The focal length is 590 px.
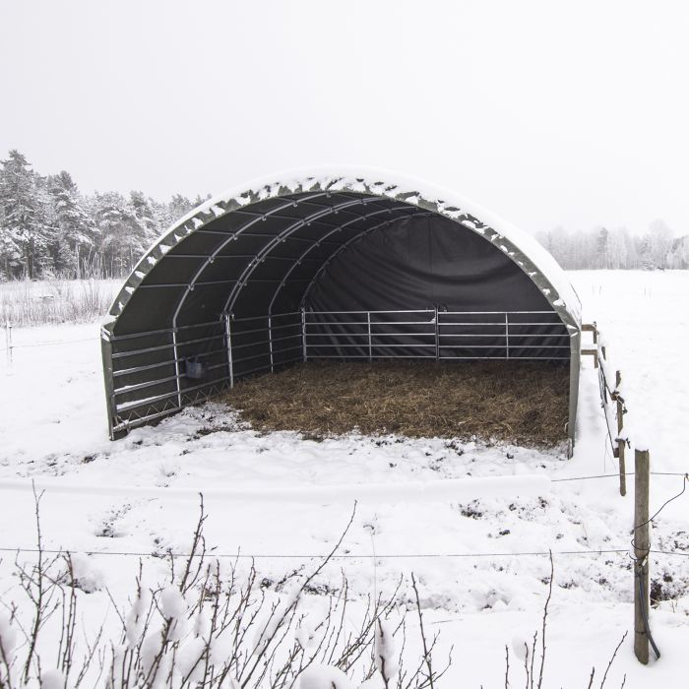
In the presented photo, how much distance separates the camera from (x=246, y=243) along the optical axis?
8508 mm

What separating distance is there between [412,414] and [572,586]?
384cm

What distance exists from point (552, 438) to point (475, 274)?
16.7 feet

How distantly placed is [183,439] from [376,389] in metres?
3.05

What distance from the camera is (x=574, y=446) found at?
20.4 ft

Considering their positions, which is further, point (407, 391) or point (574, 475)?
point (407, 391)

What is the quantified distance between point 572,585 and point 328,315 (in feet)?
28.8

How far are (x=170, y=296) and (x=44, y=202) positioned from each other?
1453 inches

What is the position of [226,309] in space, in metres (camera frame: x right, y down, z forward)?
(-1.91, -0.57, 9.54)

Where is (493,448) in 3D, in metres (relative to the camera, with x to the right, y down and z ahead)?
(1.64, 1.14, 6.47)

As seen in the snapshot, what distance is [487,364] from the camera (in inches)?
424

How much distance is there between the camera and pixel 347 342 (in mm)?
12047

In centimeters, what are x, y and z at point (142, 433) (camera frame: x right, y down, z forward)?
(-257, 113, 748)

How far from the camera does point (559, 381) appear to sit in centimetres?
910

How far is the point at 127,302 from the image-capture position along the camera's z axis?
6996mm

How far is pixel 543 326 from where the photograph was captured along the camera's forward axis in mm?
10992

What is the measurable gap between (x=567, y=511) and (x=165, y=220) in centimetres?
5564

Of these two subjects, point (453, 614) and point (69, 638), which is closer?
point (69, 638)

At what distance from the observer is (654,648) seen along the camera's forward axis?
278 cm

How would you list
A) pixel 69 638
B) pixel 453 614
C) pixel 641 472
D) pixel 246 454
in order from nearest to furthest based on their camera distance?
pixel 69 638 < pixel 641 472 < pixel 453 614 < pixel 246 454

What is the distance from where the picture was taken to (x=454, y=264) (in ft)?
36.4

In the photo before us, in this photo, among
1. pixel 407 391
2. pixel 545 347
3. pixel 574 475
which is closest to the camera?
pixel 574 475

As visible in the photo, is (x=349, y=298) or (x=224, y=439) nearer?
(x=224, y=439)
